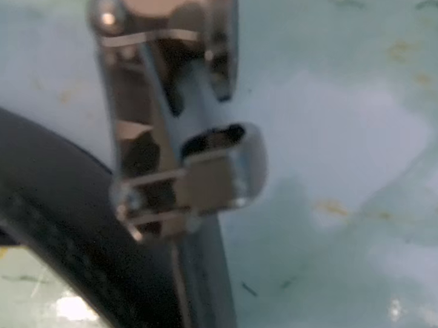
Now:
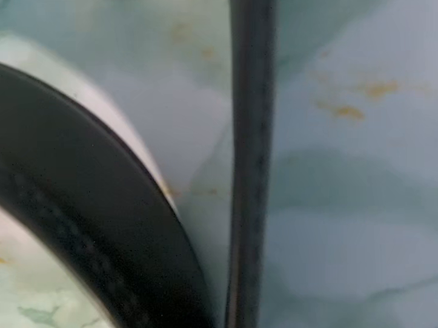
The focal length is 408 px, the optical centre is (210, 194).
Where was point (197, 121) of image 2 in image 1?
[391, 144]
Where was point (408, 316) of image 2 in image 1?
out of view
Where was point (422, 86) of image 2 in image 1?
out of view
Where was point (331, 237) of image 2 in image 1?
out of view
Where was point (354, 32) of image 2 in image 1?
out of view
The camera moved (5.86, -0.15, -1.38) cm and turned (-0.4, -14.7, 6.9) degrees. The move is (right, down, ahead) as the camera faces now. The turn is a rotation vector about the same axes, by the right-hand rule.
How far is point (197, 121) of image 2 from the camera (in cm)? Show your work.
In image 1: (391, 144)
Lens distortion: small, but non-square pixels can throw off triangulation
Estimated depth: about 8.6 cm
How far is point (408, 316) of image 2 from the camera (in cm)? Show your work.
In image 1: out of view, so can't triangulate
Estimated depth: about 8.2 cm
